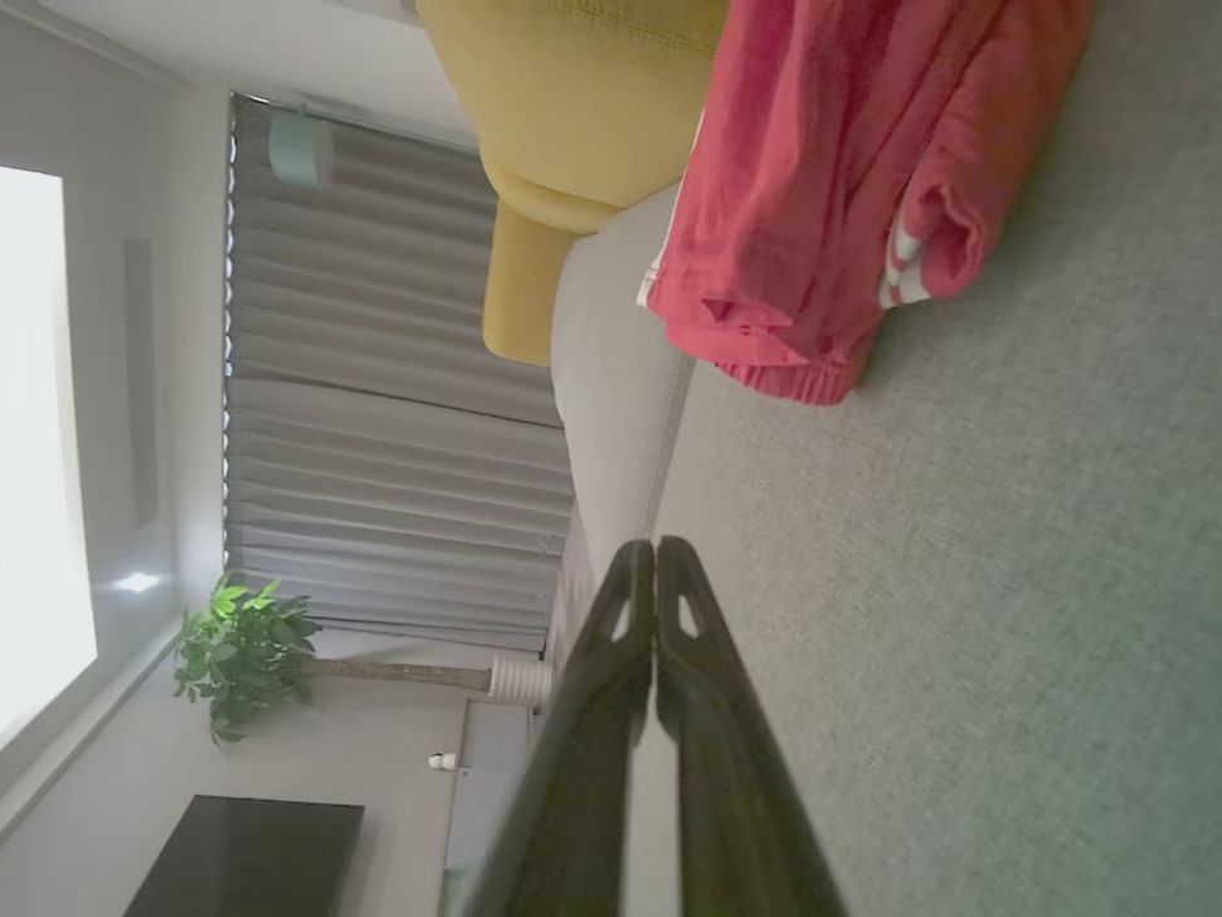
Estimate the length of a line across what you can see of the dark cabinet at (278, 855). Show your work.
True size ~ 76.1 cm
Endpoints: (159, 855), (353, 855)
Size in the image = 353 - 159 = 194 px
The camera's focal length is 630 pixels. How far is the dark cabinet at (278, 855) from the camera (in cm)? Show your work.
Depth = focal length * true size / size in the image = 630 * 76.1 / 194 = 247.1 cm
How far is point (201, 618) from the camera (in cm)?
335.5
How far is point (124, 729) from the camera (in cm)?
304.8
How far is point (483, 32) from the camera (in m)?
0.531
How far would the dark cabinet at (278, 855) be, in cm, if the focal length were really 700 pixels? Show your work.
Depth = focal length * true size / size in the image = 700 * 76.1 / 194 = 274.6 cm
